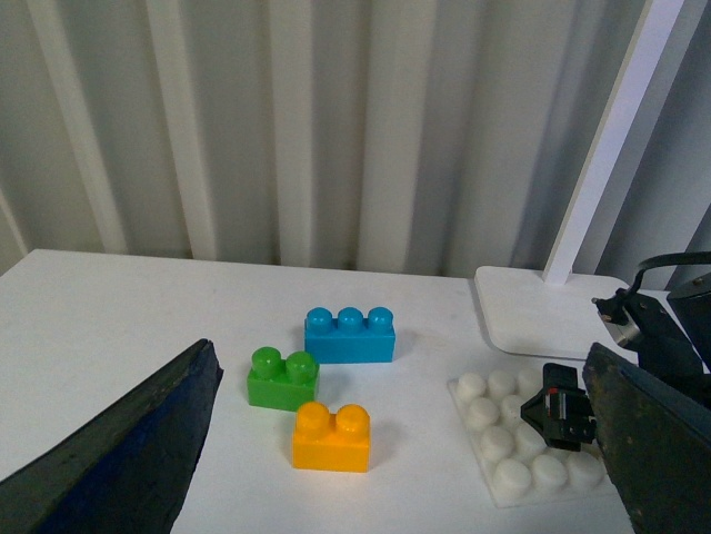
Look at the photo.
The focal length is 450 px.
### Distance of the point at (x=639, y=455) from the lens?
Approximately 81 millimeters.

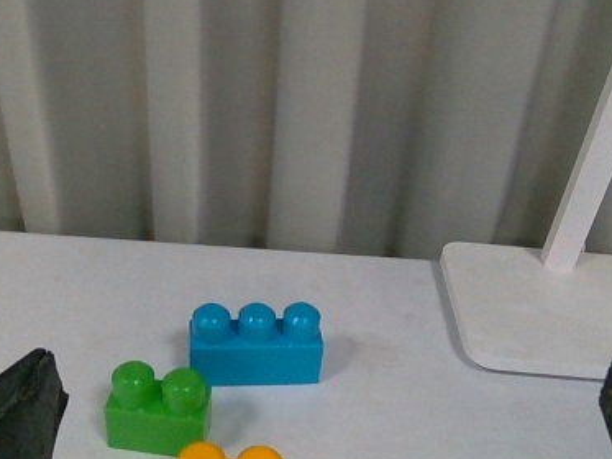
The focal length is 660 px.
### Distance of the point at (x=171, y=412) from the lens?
Approximately 403 millimeters.

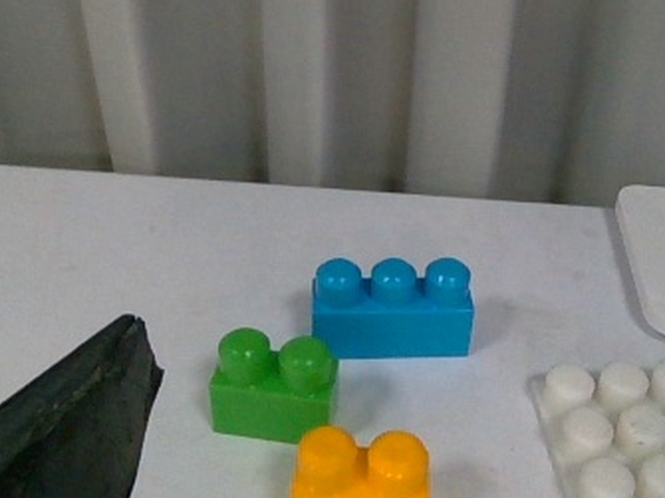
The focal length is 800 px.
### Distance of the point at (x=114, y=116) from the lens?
Approximately 678 millimeters.

